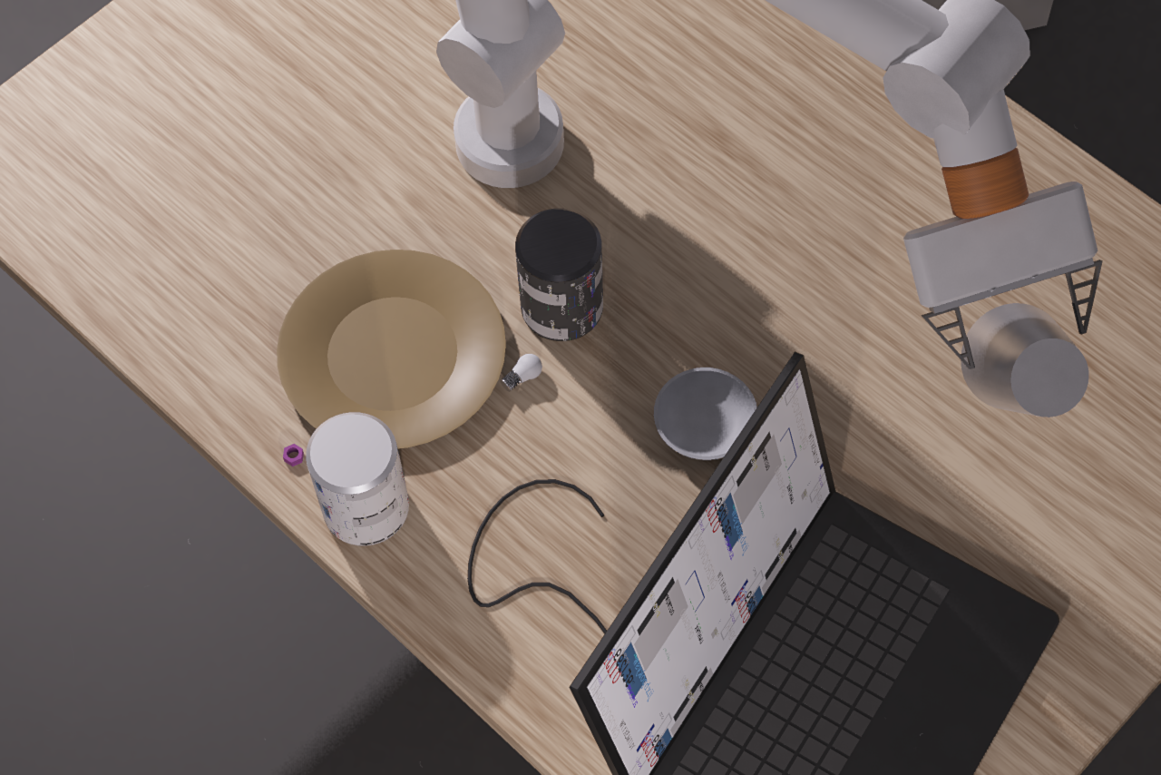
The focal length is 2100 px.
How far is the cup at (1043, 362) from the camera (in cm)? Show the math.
Real size: about 10.0 cm
Edge pixels: (969, 346), (1088, 373)
Size in pixels = sqrt((1088 - 969)^2 + (373 - 346)^2) = 122 px
Depth = focal length * real size / size in pixels = 2100 * 10.0 / 122 = 172.1 cm
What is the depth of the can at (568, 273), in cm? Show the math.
Real size: about 7.1 cm
Edge pixels: (518, 275), (601, 273)
Size in pixels = sqrt((601 - 518)^2 + (275 - 273)^2) = 83 px
Depth = focal length * real size / size in pixels = 2100 * 7.1 / 83 = 179.6 cm
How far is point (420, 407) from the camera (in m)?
1.83
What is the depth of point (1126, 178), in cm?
264.6
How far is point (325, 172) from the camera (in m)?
1.95
